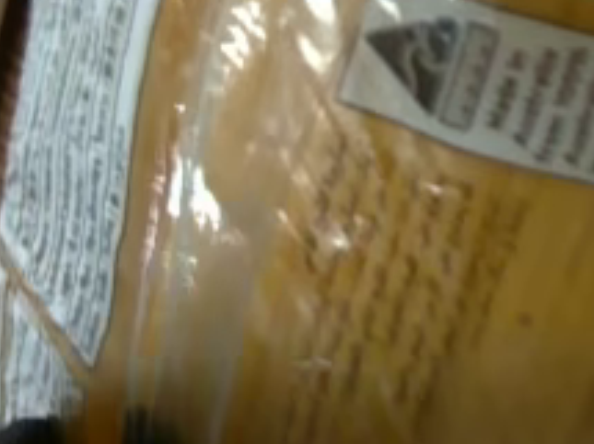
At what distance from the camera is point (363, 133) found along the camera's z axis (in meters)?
0.075

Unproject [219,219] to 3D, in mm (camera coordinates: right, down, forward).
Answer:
(-7, 0, 85)

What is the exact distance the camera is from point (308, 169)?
0.078 m

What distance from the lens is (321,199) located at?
0.078 m

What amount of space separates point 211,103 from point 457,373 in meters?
0.033

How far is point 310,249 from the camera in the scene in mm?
80

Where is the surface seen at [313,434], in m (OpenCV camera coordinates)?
(0.002, 0.020, 0.088)

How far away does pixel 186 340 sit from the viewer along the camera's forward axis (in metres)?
0.092

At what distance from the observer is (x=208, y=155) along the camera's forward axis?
0.085 metres

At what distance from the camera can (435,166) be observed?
2.88 inches

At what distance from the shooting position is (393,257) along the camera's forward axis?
0.077 meters

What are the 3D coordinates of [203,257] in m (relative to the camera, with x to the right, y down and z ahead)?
(-0.009, 0.003, 0.088)

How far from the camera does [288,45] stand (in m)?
0.076

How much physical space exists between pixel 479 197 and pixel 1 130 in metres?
0.103
